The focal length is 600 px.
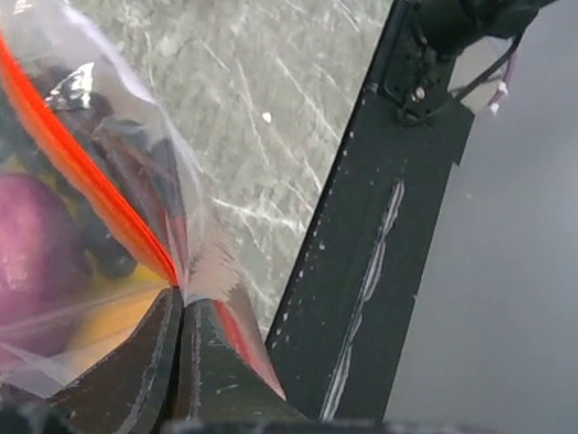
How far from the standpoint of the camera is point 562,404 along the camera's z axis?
620 mm

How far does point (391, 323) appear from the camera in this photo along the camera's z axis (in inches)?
20.76

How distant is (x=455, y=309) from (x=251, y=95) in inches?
10.69

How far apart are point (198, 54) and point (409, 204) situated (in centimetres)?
23.6

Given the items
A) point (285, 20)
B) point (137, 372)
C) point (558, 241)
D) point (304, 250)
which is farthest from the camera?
point (558, 241)

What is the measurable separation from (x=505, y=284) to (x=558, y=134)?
0.204 metres

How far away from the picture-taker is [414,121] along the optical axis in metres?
0.587

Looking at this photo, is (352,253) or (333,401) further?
(352,253)

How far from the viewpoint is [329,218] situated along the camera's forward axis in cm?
52.0

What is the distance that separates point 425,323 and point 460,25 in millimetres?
275

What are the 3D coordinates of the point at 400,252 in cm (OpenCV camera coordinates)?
(9.9, 3.2, 55.0)

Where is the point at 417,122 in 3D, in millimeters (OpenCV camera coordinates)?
(121, -90, 590)

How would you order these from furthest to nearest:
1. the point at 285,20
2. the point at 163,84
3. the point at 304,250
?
the point at 285,20 → the point at 304,250 → the point at 163,84

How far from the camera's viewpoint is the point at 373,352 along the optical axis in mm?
511

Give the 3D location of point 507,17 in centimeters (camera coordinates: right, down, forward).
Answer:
(18.2, -16.8, 53.1)

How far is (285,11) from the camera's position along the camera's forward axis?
54.5cm

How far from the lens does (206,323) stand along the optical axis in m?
0.119

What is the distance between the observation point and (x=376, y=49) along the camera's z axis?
1.953ft

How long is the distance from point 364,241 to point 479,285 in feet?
0.456

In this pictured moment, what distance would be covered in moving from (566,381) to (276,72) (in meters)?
0.424

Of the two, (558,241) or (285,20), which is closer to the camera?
(285,20)

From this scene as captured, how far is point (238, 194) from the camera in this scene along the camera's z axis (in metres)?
0.480

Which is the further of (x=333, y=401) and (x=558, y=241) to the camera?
(x=558, y=241)
